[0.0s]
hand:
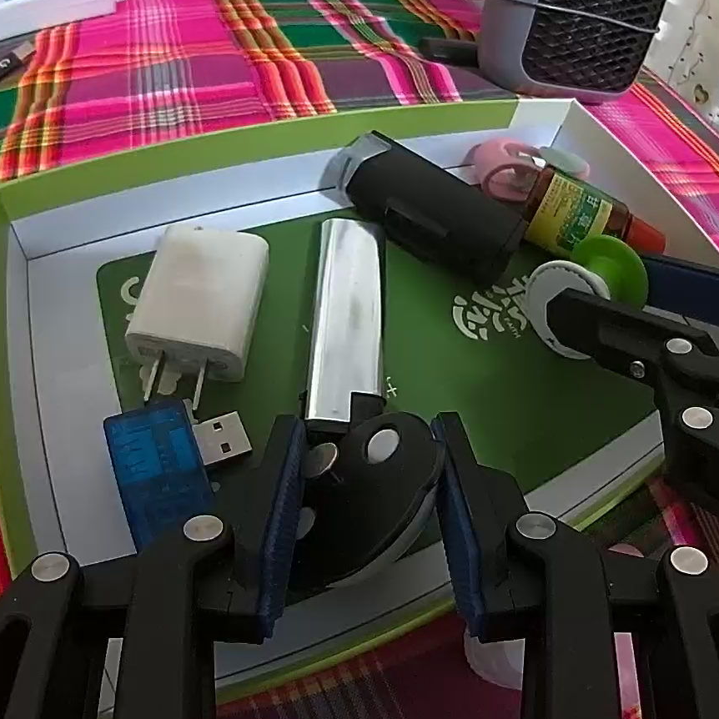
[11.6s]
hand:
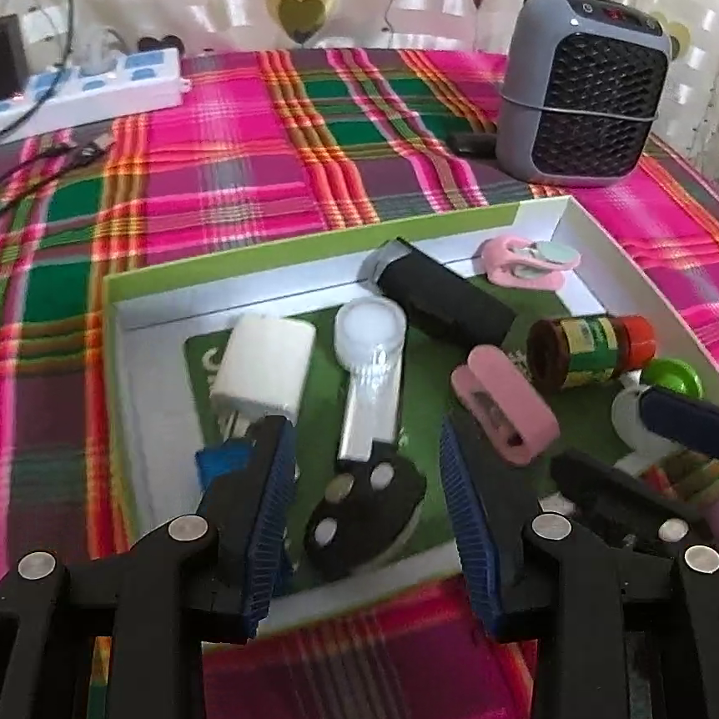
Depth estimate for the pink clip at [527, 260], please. 9.6 inches.
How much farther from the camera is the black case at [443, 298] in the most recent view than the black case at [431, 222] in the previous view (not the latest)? 2.0 inches.
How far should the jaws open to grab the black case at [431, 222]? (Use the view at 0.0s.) 1.2 inches.
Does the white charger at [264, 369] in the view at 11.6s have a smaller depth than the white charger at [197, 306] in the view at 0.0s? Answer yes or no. No.
